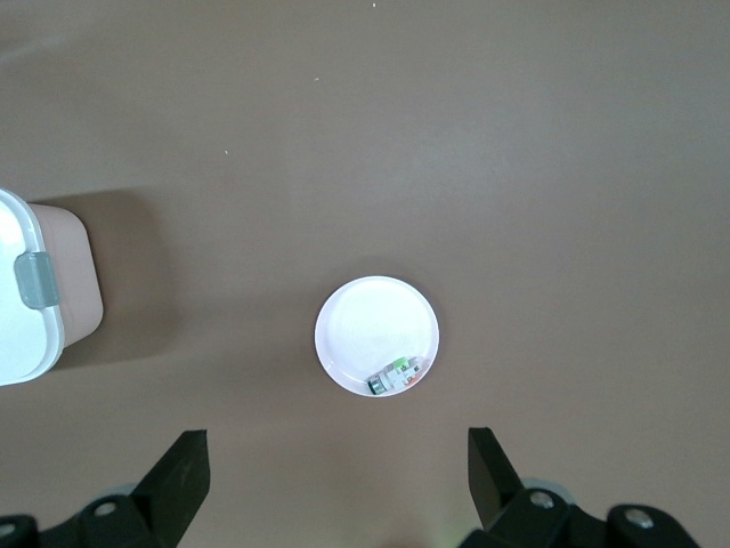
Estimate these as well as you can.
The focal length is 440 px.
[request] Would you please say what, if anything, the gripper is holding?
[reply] The gripper isn't holding anything.
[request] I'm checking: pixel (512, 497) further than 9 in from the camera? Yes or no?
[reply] No
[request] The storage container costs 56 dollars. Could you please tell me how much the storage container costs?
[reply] The storage container costs 56 dollars.
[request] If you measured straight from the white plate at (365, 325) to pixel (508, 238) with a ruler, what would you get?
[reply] 9.8 in
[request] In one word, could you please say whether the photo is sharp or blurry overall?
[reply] Sharp
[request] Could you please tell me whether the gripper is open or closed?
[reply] The gripper is open.
